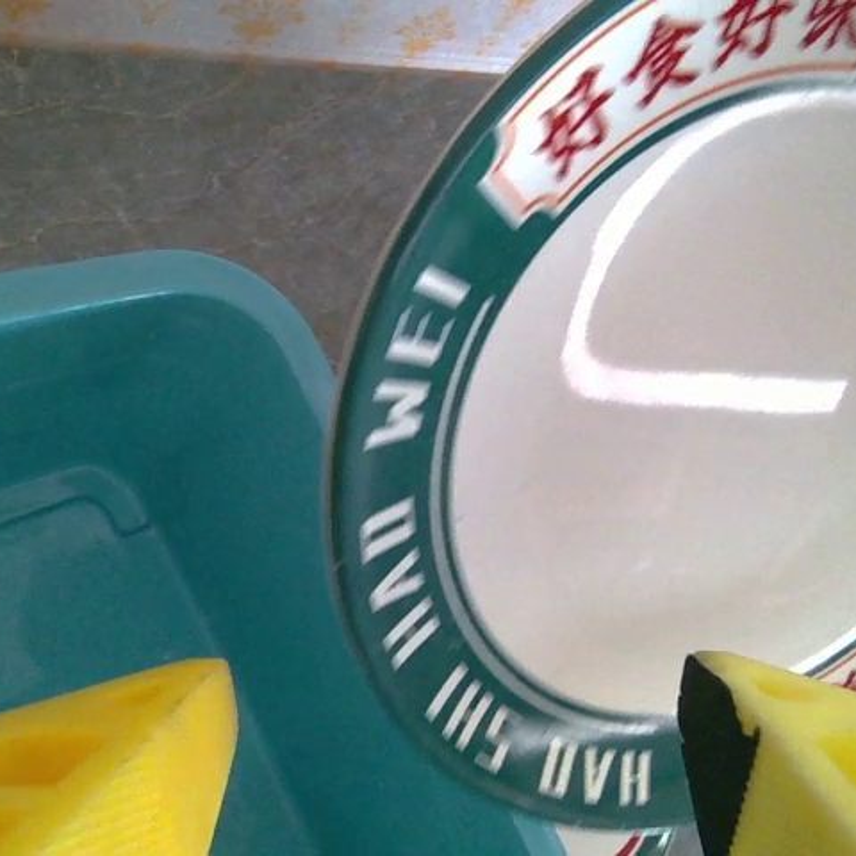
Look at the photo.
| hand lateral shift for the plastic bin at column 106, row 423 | Left: 0.152 m |
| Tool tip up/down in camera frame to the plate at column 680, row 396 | Up |
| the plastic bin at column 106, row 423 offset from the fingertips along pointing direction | 0.202 m |
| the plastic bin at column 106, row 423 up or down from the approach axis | Down |
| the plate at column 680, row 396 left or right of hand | Right |
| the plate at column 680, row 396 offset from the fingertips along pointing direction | 0.058 m |
